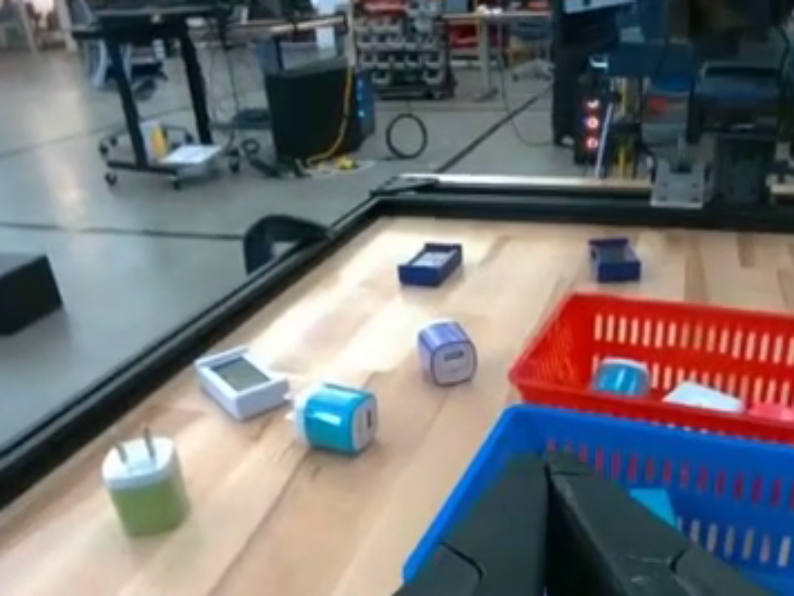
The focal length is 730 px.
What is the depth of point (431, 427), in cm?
40.6
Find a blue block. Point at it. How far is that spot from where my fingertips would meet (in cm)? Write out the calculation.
Where the fingertips would meet: pixel (544, 479), depth ≈ 11.0 cm
Blue block: pixel (433, 264), depth ≈ 58.5 cm
Ahead = object depth - fingertip depth = 58.5 - 11.0 = 47.5 cm
Right of the fingertips ≈ -4.5 cm
Down from the fingertips ≈ -9.0 cm
Straight-line distance = √(ahead² + right² + down²) = √(47.5² + (-4.5)² + (-9.0)²) = 48.6 cm
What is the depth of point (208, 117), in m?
4.45
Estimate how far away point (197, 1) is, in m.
3.58
